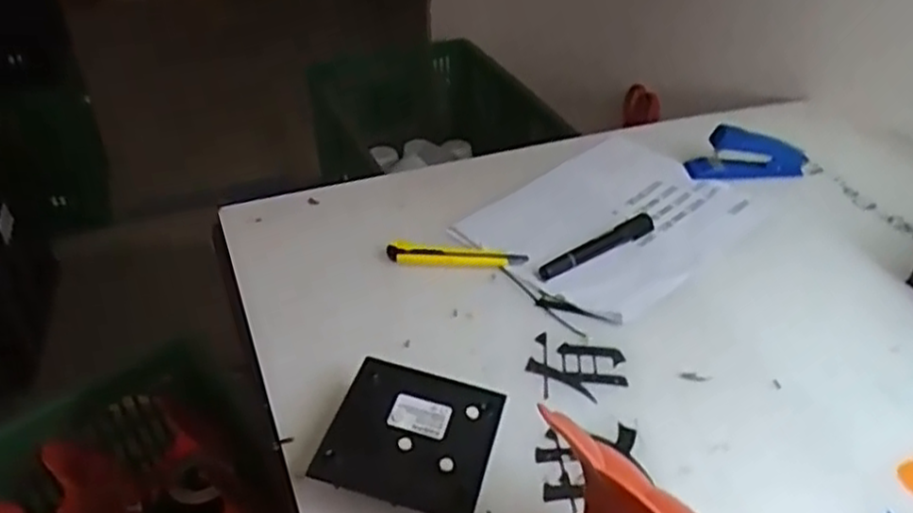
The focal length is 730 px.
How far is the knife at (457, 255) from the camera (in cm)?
68.6
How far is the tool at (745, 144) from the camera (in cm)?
83.7
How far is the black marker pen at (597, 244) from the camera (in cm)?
70.3
